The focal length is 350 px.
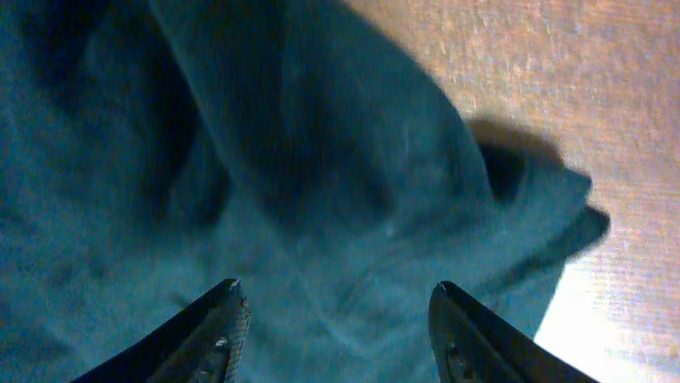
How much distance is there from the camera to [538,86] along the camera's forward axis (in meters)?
0.113

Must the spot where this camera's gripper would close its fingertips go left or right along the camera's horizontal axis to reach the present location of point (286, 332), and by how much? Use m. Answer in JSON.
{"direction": "left", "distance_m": 0.020}

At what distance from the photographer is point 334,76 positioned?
10.6cm

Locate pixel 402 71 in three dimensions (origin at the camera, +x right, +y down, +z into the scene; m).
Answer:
(0.020, -0.037, 0.107)

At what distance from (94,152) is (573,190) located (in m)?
0.163

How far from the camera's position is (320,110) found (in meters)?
0.110

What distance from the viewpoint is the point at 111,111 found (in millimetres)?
110

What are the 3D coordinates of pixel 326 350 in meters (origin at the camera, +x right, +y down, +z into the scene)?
(-0.004, 0.065, 0.139)

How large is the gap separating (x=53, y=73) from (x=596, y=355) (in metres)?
0.226

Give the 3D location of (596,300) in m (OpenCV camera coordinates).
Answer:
(0.103, 0.044, 0.135)

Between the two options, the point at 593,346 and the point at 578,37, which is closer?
the point at 578,37

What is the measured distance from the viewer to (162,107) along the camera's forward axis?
0.111 m

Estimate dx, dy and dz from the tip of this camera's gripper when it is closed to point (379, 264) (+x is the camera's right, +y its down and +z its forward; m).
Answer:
(0.016, -0.008, 0.029)

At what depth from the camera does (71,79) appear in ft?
0.352

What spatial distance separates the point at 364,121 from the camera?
0.109m

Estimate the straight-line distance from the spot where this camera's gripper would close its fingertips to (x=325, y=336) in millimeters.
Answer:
47

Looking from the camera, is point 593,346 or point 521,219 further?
point 593,346

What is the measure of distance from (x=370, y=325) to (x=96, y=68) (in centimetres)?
12.8

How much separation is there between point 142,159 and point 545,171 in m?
0.135

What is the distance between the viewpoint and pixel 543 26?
108 millimetres

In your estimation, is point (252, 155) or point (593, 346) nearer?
point (252, 155)

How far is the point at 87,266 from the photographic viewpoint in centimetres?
12.9

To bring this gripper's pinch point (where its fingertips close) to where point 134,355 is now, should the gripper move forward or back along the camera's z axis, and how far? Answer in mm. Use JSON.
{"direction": "back", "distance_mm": 39}

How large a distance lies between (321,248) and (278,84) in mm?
57
